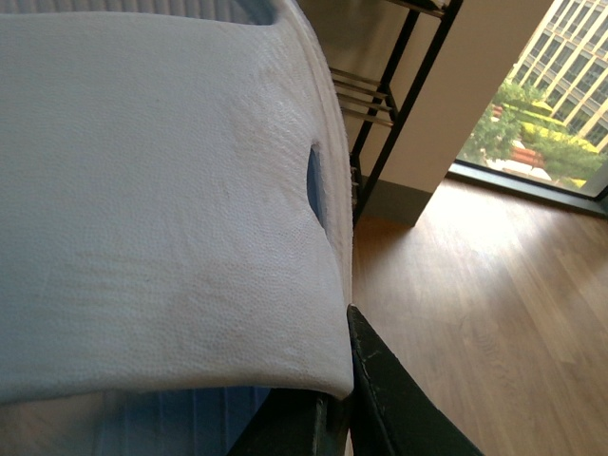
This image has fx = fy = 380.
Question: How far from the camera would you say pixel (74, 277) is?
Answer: 58 mm

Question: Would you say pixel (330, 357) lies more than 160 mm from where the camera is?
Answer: no

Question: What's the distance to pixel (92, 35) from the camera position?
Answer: 80 mm

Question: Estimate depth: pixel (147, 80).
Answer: 75 mm

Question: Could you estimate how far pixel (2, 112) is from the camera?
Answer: 68 mm

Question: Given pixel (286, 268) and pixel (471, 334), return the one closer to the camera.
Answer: pixel (286, 268)

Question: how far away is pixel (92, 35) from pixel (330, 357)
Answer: 83 mm

